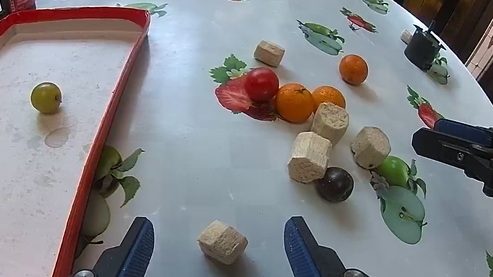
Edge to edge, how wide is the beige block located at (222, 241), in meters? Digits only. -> 0.03
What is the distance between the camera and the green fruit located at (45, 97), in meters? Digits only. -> 0.19
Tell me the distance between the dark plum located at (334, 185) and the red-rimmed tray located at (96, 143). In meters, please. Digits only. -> 0.16
